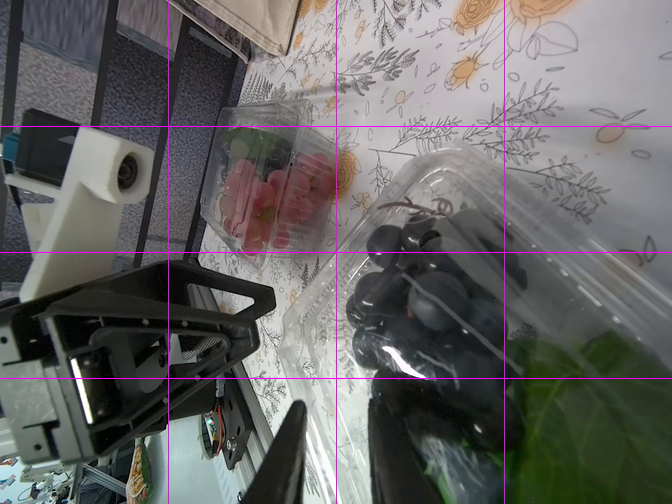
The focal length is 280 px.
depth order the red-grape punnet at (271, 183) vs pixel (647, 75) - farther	the red-grape punnet at (271, 183)
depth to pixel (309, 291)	10.6 inches
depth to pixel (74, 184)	5.5 inches
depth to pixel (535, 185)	5.6 inches
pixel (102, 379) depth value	4.9 inches
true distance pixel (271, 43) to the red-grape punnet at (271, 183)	10.1 inches
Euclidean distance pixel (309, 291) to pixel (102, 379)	6.5 inches
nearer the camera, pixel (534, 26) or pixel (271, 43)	pixel (534, 26)
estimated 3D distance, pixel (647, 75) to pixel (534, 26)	2.4 inches
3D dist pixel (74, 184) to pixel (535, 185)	9.1 inches
